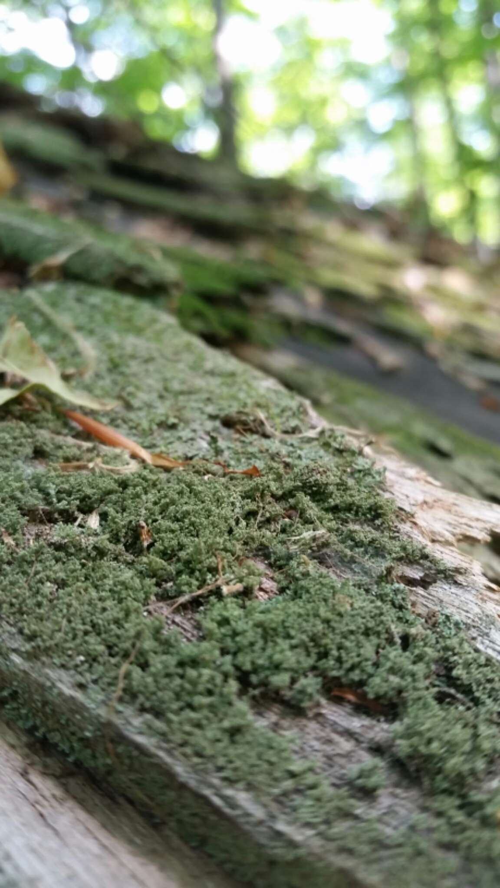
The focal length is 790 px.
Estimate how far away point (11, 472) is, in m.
0.16
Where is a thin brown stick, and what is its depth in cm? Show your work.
Location: (122, 678)
Edges: (108, 717), (139, 637)
Size in pixels = √((139 − 108)² + (717 − 637)²) = 86 px
Real size ≈ 1.4 cm
Distance = focal length × real size / size in pixels = 790 × 1.4 / 86 = 12.9 cm
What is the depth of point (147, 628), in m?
0.13
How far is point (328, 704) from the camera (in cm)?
13.1
